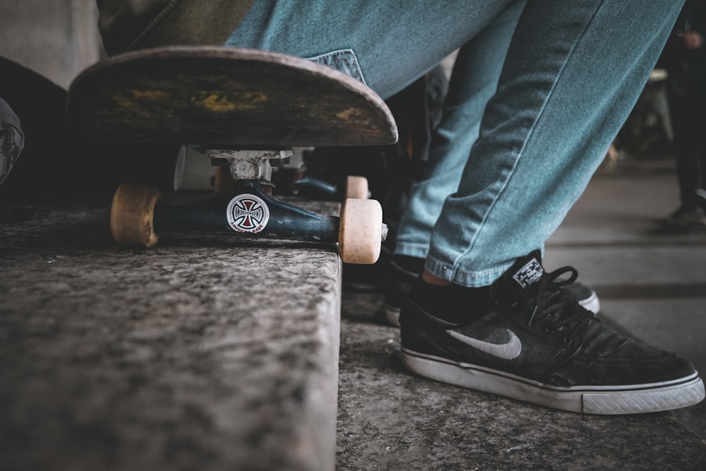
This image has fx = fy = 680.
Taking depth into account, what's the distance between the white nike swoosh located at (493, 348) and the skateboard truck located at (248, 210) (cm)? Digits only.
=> 21.7
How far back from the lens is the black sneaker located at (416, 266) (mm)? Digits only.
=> 687
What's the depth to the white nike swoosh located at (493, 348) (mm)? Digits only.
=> 533
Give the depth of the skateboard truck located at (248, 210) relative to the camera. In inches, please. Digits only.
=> 19.9
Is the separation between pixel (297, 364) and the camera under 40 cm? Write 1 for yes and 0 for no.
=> 1
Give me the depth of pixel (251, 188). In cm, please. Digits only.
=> 51.3
